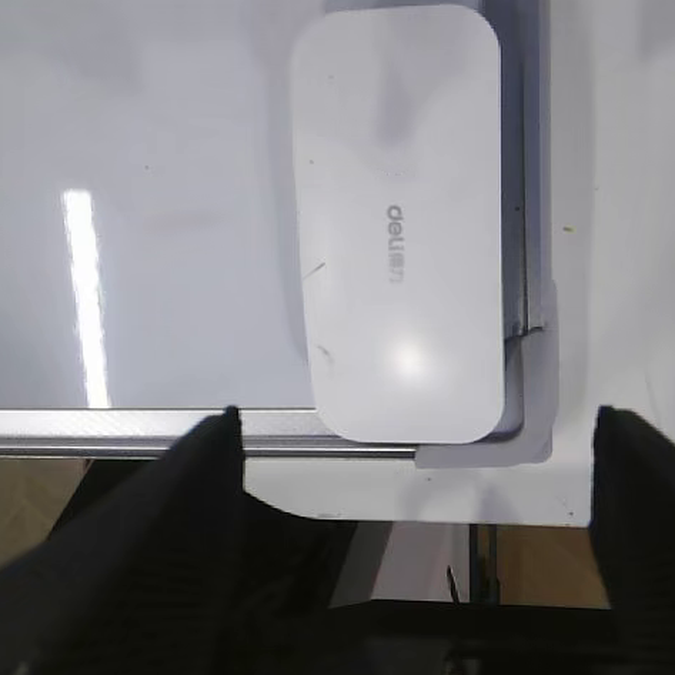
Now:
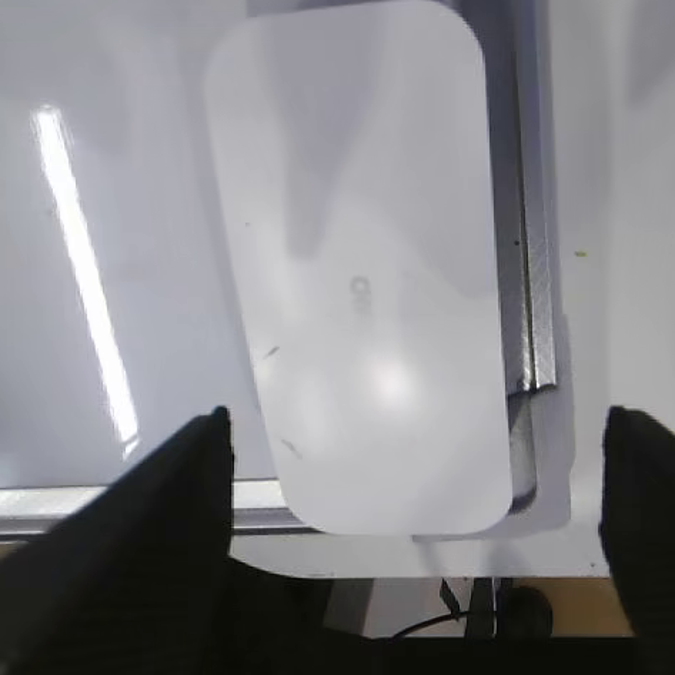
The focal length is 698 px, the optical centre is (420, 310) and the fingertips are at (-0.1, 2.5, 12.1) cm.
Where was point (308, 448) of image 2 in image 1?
[341, 358]
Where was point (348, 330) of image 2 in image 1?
[384, 265]
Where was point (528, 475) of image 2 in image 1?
[517, 414]
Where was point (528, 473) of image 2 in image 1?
[517, 411]
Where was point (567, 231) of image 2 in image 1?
[557, 207]
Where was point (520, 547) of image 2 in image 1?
[507, 490]
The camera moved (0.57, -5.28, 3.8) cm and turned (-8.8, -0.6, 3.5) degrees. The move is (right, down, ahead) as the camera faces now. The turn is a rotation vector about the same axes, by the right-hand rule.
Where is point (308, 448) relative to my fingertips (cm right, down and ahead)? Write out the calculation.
In image 1: (341, 358)
Lens distortion: small
With the camera's turn undone = (341, 358) rotated by (8.8, 0.6, -3.5) degrees = (348, 255)
Disparity in y = 255 - 448 = -193 px
Pixels from centre = 255 - 310 = -55 px
Depth = (focal length × move down - pixels from centre × move ahead) / disparity = (698 × (-5.28) - (-55) × 3.8) / (-193) = (-3685.44 - (-209)) / (-193) = -3476.44 / (-193) = 18.0 cm
Right of the camera = (x - centre x) × depth / focal length = (308 - 420) × 18.0 / 698 = -2.9 cm
Down from the camera = (y - centre y) × depth / focal length = (448 - 310) × 18.0 / 698 = 3.6 cm
Offset = (right, down, depth) - fingertips = (-2.9, 3.6, 18.0) - (-0.1, 2.5, 12.1) = (-2.8, 1.1, 5.9) cm
Would the fingertips close on that exact spot? no
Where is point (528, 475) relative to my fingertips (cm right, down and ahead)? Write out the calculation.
In image 1: (517, 414)
Lens distortion: small
With the camera's turn undone = (517, 414) rotated by (8.8, 0.6, -3.5) degrees = (526, 300)
Disparity in y = 300 - 475 = -175 px
Pixels from centre = 300 - 310 = -10 px
Depth = (focal length × move down - pixels from centre × move ahead) / disparity = (698 × (-5.28) - (-10) × 3.8) / (-175) = (-3685.44 - (-38)) / (-175) = -3647.44 / (-175) = 20.8 cm
Right of the camera = (x - centre x) × depth / focal length = (528 - 420) × 20.8 / 698 = 3.2 cm
Down from the camera = (y - centre y) × depth / focal length = (475 - 310) × 20.8 / 698 = 4.9 cm
Offset = (right, down, depth) - fingertips = (3.2, 4.9, 20.8) - (-0.1, 2.5, 12.1) = (3.3, 2.4, 8.7) cm
Would the fingertips close on that exact spot? no
